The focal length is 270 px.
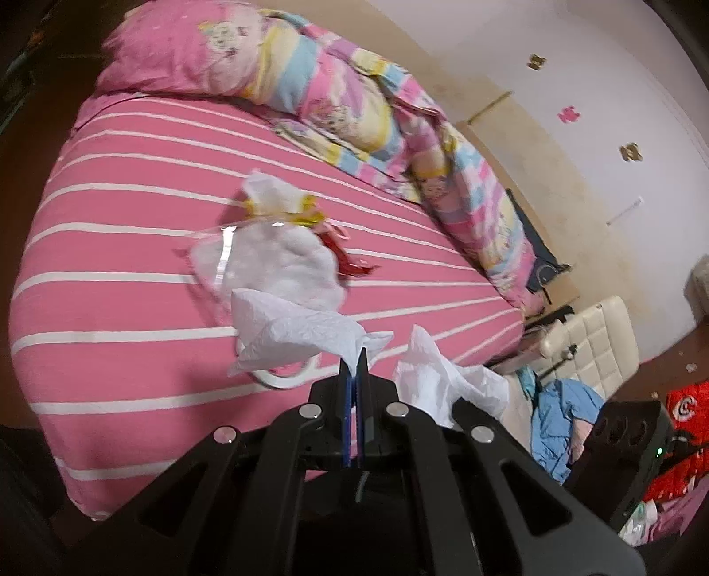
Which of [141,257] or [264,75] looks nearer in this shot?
[141,257]

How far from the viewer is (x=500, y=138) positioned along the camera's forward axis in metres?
1.551

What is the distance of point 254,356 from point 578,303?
1.837 m

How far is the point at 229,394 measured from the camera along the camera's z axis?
242 mm

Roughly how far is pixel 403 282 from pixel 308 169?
0.317 meters

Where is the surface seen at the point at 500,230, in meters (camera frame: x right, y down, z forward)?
(0.561, -0.221, 0.907)

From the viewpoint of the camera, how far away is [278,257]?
0.323 metres

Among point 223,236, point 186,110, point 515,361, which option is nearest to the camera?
point 223,236

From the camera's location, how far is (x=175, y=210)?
0.288 metres

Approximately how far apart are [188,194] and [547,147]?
2.029 m

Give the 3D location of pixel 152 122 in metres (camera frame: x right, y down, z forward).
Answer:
(-0.341, -0.283, 0.304)

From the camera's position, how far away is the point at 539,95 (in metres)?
1.251

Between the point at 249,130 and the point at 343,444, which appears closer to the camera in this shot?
the point at 343,444

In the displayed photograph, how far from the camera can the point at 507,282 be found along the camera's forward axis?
1037 mm

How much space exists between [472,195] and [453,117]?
5.122 feet

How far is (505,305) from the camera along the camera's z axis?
40.45 inches

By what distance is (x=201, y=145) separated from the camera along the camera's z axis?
0.361 meters

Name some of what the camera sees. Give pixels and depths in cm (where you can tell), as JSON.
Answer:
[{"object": "bunched-up quilt", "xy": [354, 102], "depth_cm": 56.5}, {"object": "white ring", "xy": [289, 381]}, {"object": "white cloth", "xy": [283, 261], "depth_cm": 32.7}, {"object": "white tissue", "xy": [288, 330], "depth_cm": 12.6}, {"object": "pink striped bed", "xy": [133, 212], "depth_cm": 24.1}]
